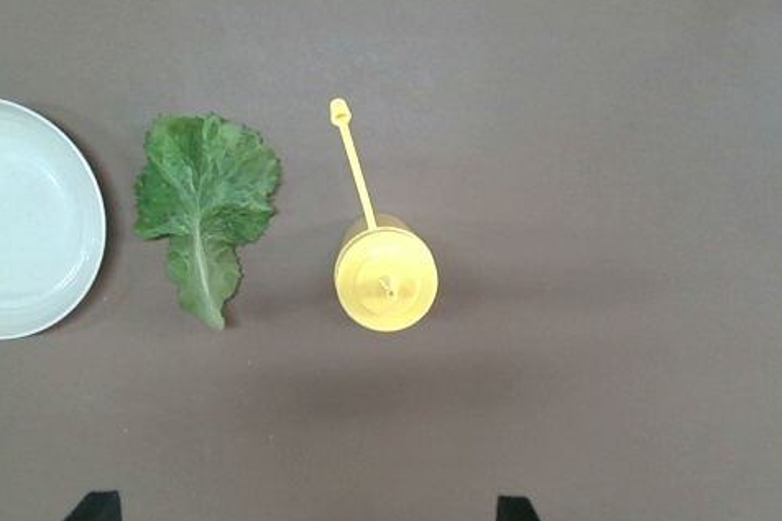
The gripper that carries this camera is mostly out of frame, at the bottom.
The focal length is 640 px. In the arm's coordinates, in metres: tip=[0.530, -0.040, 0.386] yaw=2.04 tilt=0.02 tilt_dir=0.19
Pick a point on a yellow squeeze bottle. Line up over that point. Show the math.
Yellow squeeze bottle: at (386, 275)
Where the gripper would land: (343, 287)
Error right in the image ≈ 0.029 m
Error up in the image ≈ 0.033 m
Image right, in the arm's axes = (cos(yaw), sin(yaw)) = (cos(2.04), sin(2.04)) = (-0.452, 0.892)
Image up, in the arm's axes = (-sin(yaw), cos(yaw)) = (-0.892, -0.452)
Move = error right · image right + error up · image up = 0.029 · (-0.452, 0.892) + 0.033 · (-0.892, -0.452) = (-0.043, 0.011) m
Target = tip + move = (0.530, -0.040) + (-0.043, 0.011) = (0.487, -0.029) m
Distance to move = √((-0.043)² + 0.011²) = 0.044 m
Already lined up (within 0.02 m)? 0.044 ≥ 0.02, so no
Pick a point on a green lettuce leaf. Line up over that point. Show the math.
Green lettuce leaf: at (206, 206)
Where the gripper would land: (343, 287)
Error right in the image ≈ -0.111 m
Error up in the image ≈ 0.072 m
Image right, in the arm's axes = (cos(yaw), sin(yaw)) = (cos(2.04), sin(2.04)) = (-0.452, 0.892)
Image up, in the arm's axes = (-sin(yaw), cos(yaw)) = (-0.892, -0.452)
Move = error right · image right + error up · image up = -0.111 · (-0.452, 0.892) + 0.072 · (-0.892, -0.452) = (-0.014, -0.132) m
Target = tip + move = (0.530, -0.040) + (-0.014, -0.132) = (0.516, -0.172) m
Distance to move = √((-0.014)² + (-0.132)²) = 0.133 m
Already lined up (within 0.02 m)? 0.133 ≥ 0.02, so no
